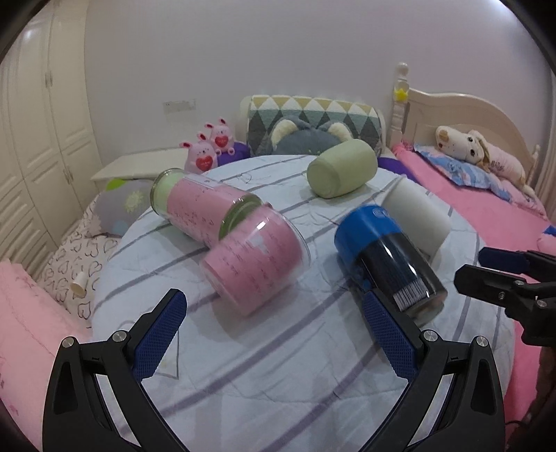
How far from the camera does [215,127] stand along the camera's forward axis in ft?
2.630

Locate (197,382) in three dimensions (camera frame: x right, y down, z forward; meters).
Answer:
(-0.054, 0.110, 0.116)

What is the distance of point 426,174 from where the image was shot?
2.591 ft

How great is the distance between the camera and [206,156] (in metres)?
0.634

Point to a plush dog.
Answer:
(476, 146)

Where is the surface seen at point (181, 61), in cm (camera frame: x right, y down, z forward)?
(-55.9, -101.1, 91.0)

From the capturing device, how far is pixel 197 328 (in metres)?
0.152

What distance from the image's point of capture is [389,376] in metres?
0.117

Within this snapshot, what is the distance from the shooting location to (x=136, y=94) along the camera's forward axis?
104.3cm

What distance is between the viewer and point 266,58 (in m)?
0.896

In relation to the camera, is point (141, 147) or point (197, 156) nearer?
point (197, 156)

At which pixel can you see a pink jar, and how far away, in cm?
[202,209], 18.9 cm

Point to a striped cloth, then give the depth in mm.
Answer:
(278, 382), 121 mm

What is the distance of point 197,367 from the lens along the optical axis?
12.6cm

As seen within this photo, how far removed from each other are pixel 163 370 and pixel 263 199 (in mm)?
246

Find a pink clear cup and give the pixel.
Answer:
(254, 264)

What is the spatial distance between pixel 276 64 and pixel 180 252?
45.37 inches

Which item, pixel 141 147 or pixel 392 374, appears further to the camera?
pixel 141 147

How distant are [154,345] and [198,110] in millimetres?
1375

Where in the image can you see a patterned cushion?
(313, 118)

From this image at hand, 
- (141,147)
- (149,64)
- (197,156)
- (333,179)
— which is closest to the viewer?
(333,179)

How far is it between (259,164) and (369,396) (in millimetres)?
396
